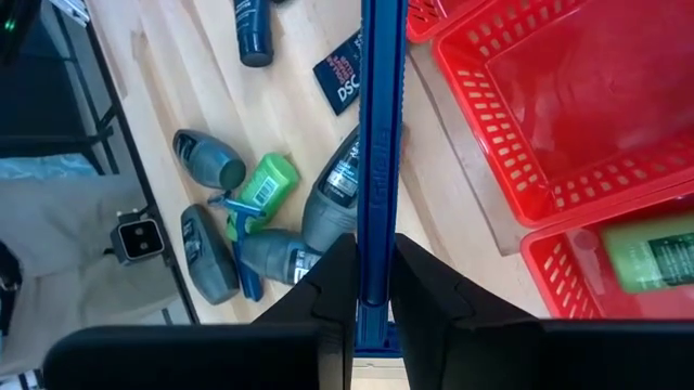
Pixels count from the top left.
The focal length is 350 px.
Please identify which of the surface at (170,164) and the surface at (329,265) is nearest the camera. surface at (329,265)
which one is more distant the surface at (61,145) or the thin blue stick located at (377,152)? surface at (61,145)
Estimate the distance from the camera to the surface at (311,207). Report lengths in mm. 265
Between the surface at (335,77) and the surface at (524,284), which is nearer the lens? surface at (524,284)
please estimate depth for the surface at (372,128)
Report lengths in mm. 81
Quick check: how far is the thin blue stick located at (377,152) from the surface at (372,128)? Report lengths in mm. 6
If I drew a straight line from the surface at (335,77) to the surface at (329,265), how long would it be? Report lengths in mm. 225
